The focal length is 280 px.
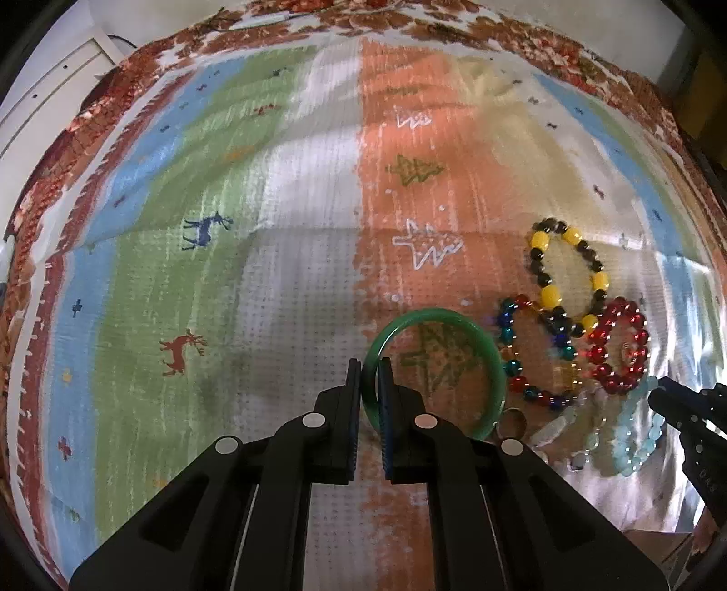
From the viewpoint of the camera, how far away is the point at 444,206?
0.572 feet

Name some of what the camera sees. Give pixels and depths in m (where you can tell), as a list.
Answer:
- green bangle (493, 359)
- patterned cloth (227, 296): 0.142 m

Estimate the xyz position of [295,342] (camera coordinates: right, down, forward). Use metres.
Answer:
(-0.036, 0.021, 0.134)

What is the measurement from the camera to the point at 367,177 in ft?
0.594

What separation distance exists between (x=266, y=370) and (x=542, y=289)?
0.546 feet

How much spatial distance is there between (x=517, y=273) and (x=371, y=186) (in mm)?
112

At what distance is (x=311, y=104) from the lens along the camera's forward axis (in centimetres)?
22.3

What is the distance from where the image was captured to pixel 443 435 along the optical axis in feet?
0.236

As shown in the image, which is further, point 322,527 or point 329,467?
point 322,527

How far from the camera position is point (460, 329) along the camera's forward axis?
138 millimetres

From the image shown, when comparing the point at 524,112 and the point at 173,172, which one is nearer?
the point at 173,172

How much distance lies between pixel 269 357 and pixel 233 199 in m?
0.113

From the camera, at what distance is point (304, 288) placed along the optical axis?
0.147 m

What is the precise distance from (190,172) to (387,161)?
0.164 m

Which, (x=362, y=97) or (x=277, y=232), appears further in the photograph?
(x=362, y=97)

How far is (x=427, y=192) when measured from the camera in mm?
178

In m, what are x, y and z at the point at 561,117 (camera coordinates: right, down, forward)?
(0.263, -0.249, 0.249)

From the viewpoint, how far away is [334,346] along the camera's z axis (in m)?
0.135
